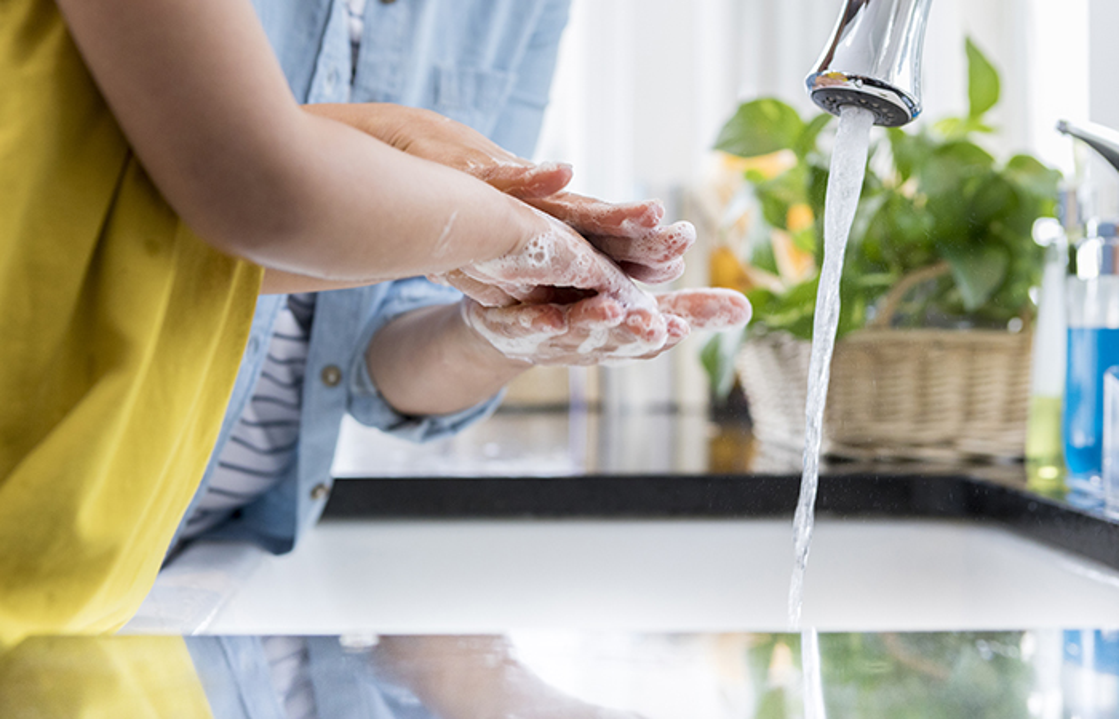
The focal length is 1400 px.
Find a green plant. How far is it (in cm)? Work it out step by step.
Location: (895, 219)
Edge pixels: (755, 235), (1052, 210)
Apparent span = sqrt((1052 - 755)^2 + (235 - 210)^2) = 298 px
Actual span ≈ 25.3 cm
Distance from the camera = focal length * actual span / apparent span = 1400 * 25.3 / 298 = 118.9 cm
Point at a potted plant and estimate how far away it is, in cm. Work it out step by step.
Location: (892, 283)
Edge pixels: (876, 130), (911, 456)
Apparent span = sqrt((911 - 876)^2 + (456 - 130)^2) = 328 px
Actual span ≈ 27.5 cm
Distance from the camera = focal length * actual span / apparent span = 1400 * 27.5 / 328 = 117.4 cm
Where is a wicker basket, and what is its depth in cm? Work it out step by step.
Location: (897, 389)
Edge pixels: (744, 385), (1028, 392)
Apparent span = sqrt((1028 - 744)^2 + (392 - 385)^2) = 284 px
Actual span ≈ 23.3 cm
Distance from the camera = focal length * actual span / apparent span = 1400 * 23.3 / 284 = 114.9 cm
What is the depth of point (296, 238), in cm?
61.4
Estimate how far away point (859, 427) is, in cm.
115.6
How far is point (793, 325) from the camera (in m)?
1.22
